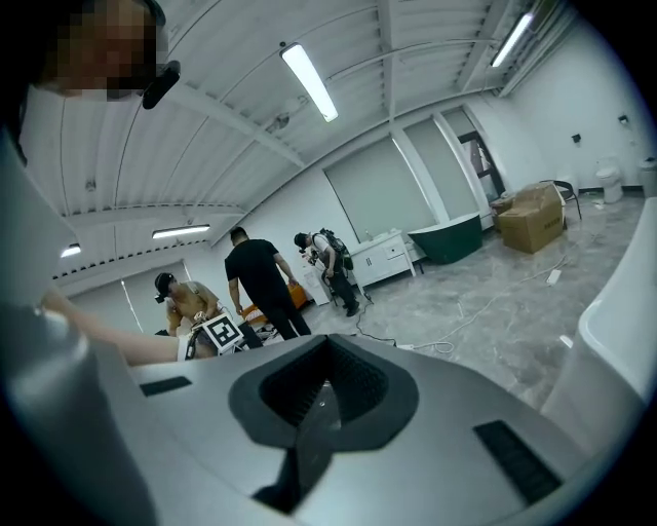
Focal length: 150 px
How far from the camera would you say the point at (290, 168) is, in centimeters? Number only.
291.9

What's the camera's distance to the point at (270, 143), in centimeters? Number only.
181.3

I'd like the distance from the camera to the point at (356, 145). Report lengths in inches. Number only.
104.6

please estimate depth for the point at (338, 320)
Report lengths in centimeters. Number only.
222.7

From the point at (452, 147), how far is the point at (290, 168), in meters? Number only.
3.335

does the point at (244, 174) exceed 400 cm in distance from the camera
No.

